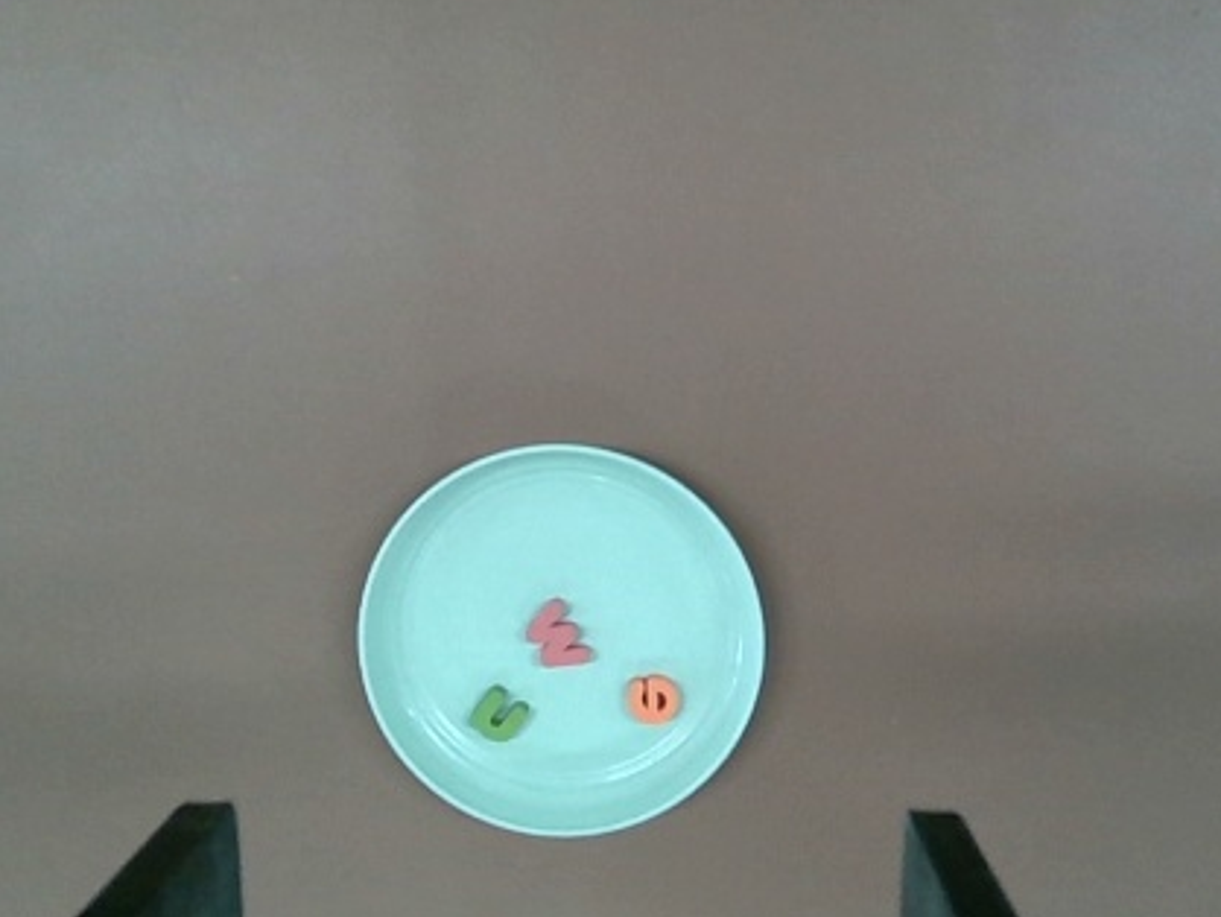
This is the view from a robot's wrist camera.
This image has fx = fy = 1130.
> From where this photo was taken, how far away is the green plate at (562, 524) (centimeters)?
56.3 centimeters from the camera.
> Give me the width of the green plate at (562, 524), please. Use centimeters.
20.0 centimeters, roughly.
